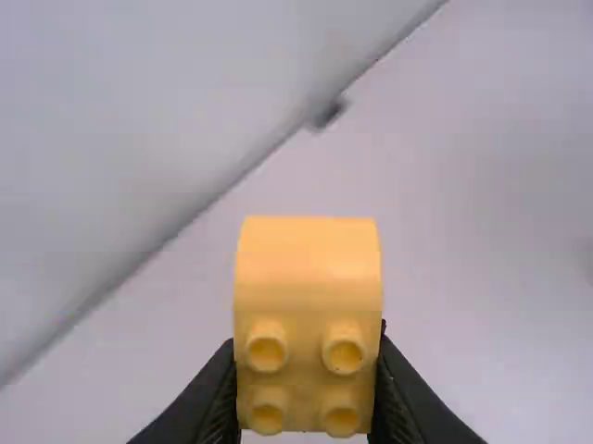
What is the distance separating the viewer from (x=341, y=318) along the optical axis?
76 millimetres

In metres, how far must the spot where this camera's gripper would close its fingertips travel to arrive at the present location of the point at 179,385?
0.29

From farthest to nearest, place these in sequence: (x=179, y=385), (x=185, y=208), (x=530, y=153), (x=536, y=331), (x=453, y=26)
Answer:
(x=453, y=26)
(x=185, y=208)
(x=530, y=153)
(x=179, y=385)
(x=536, y=331)

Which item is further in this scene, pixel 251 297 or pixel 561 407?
pixel 561 407

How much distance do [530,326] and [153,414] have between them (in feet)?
1.11

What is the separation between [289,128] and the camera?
48.2cm

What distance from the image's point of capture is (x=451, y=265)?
0.34 metres

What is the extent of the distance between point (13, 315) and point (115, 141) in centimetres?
22.6

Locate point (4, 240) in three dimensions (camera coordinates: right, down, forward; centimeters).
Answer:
(-28.8, 1.5, 34.4)

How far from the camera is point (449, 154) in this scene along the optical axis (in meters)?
0.41

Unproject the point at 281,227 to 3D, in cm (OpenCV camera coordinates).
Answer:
(-0.6, 0.0, 8.6)

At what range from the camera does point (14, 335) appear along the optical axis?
0.41 m

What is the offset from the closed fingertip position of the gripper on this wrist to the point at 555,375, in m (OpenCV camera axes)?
(0.195, 0.082, 0.184)

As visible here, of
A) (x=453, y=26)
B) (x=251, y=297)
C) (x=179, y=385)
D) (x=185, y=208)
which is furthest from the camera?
(x=453, y=26)

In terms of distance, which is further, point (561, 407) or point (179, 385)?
point (179, 385)

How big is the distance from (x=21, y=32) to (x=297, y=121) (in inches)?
11.67

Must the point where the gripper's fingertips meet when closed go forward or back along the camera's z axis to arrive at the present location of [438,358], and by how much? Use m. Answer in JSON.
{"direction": "forward", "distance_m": 0.207}

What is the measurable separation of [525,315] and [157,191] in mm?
401

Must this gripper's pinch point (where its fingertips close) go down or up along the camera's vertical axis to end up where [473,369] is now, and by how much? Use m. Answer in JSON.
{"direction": "down", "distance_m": 0.083}

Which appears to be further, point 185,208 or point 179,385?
point 185,208

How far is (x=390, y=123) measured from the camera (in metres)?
0.45

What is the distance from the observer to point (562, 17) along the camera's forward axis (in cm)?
47.9

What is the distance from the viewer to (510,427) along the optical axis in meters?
0.27

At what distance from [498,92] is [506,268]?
0.773 ft

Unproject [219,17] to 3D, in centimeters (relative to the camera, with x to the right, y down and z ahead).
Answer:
(-8.6, -21.0, 36.2)

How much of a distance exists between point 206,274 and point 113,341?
11.6 cm

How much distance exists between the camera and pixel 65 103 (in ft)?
1.03
